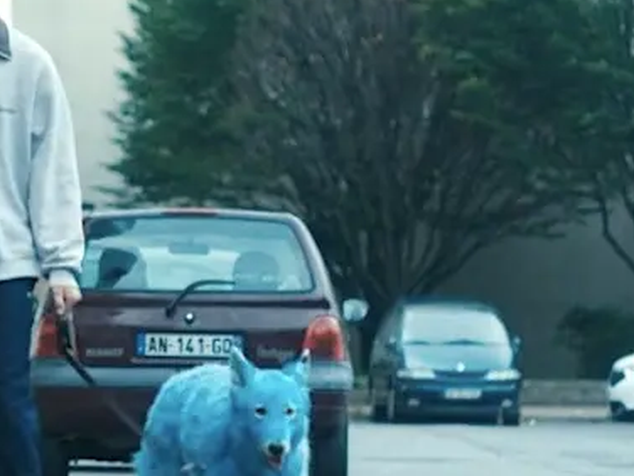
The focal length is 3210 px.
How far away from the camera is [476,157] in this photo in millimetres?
51977

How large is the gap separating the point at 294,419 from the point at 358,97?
40929 mm

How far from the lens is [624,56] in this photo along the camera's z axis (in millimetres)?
50072

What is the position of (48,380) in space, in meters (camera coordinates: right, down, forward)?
(-1.40, 0.74, 16.67)

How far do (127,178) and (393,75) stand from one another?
24.2ft

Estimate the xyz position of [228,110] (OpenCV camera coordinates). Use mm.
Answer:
(-1431, -2058, 51873)

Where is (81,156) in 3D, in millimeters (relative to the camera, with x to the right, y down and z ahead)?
(-4738, -1647, 64585)

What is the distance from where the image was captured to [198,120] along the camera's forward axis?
54679 mm

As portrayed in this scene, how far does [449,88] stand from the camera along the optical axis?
51.4m

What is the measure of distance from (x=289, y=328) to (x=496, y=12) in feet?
114

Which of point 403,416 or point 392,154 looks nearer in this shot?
point 403,416

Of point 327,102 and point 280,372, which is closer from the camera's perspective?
point 280,372

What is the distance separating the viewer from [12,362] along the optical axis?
932 centimetres

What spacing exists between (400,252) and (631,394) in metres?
15.4

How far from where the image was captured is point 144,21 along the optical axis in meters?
56.0

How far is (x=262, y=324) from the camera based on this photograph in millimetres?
16465

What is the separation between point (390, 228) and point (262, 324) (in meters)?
35.3

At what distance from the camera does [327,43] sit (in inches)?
1982

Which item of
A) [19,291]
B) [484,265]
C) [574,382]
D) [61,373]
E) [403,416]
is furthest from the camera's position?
[484,265]

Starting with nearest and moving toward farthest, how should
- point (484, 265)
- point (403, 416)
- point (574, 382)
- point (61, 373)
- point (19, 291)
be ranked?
point (19, 291), point (61, 373), point (403, 416), point (574, 382), point (484, 265)

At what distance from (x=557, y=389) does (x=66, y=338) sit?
1587 inches

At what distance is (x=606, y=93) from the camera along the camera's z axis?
165 feet

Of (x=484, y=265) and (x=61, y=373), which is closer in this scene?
(x=61, y=373)
